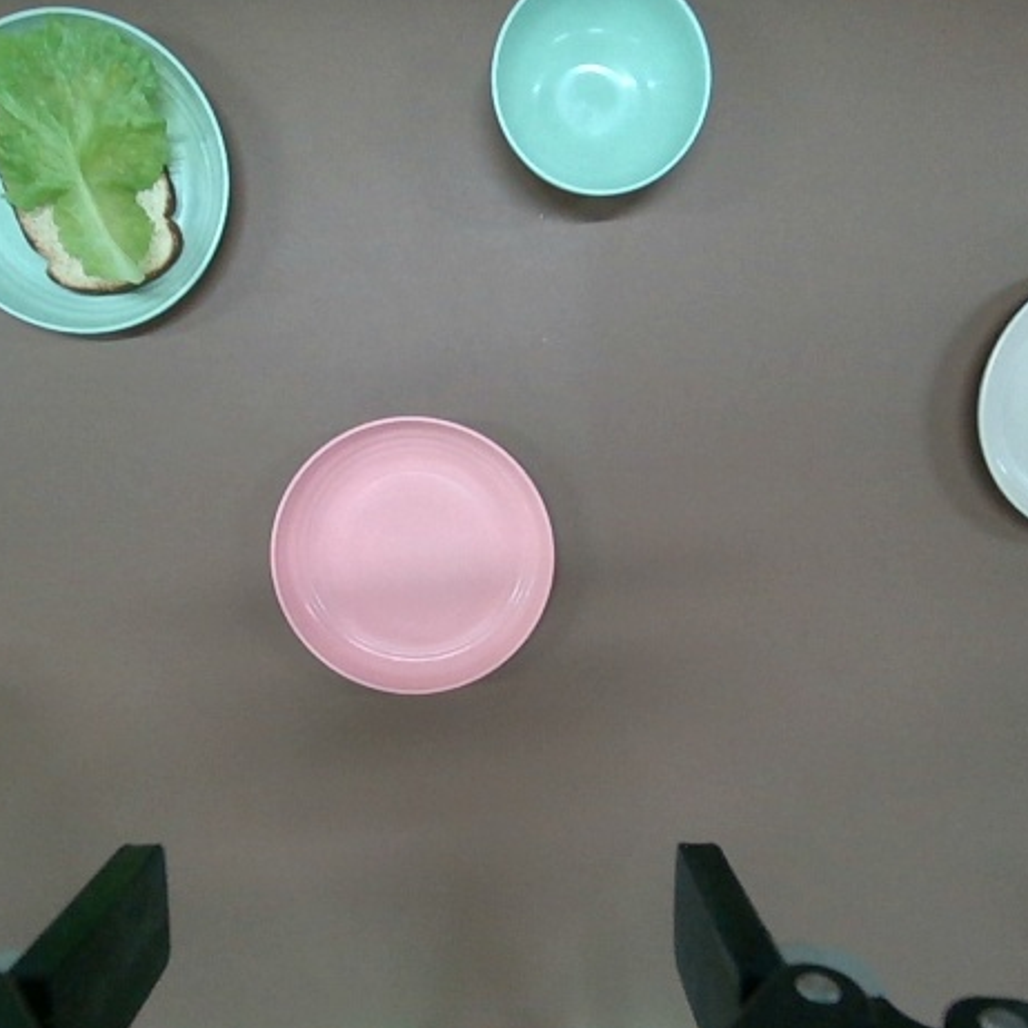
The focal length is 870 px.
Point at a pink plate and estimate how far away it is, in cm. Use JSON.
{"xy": [414, 548], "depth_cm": 62.6}
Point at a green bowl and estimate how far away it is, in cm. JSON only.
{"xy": [601, 76], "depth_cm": 56.2}
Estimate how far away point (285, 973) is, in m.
0.685
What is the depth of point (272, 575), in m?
0.603
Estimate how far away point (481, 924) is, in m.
0.681
